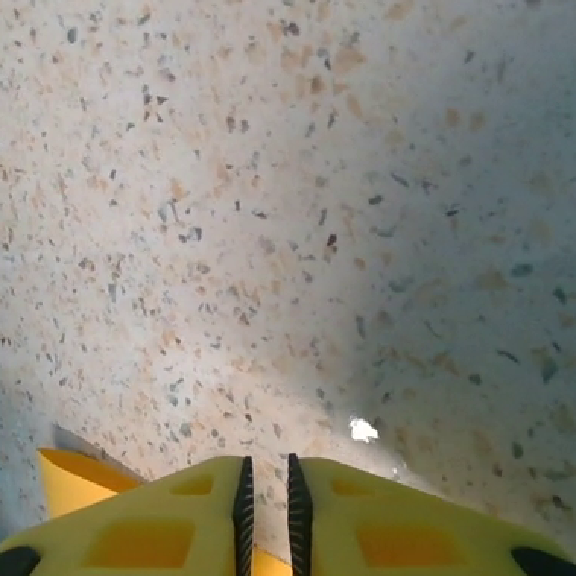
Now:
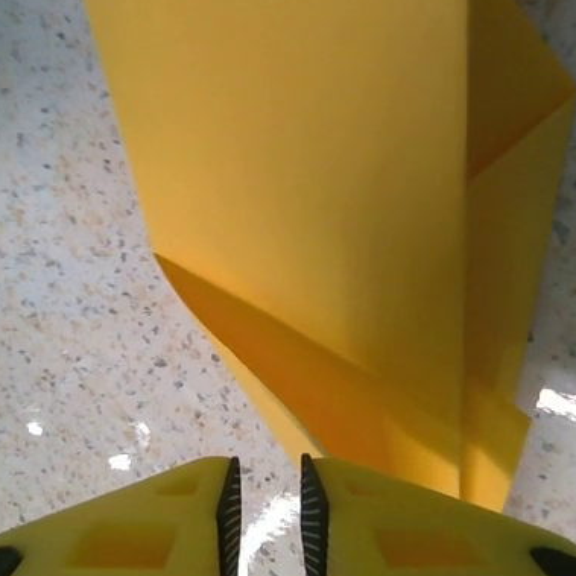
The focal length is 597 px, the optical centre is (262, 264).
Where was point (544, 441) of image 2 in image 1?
out of view
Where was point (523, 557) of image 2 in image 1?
on the gripper
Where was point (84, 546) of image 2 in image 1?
on the gripper
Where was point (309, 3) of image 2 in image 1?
out of view
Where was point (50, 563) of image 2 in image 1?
on the gripper
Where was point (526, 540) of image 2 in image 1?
on the gripper
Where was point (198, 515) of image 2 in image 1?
on the gripper
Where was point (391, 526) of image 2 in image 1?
on the gripper
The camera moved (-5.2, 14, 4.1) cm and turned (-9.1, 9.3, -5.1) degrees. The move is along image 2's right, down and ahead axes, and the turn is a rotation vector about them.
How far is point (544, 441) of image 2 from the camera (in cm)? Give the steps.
Same point in image 1: out of view, so can't triangulate
Depth ≈ 11.6 cm
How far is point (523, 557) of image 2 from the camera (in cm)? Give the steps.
Same point in image 1: it moves with the camera, so can't triangulate
Depth ≈ 6.0 cm
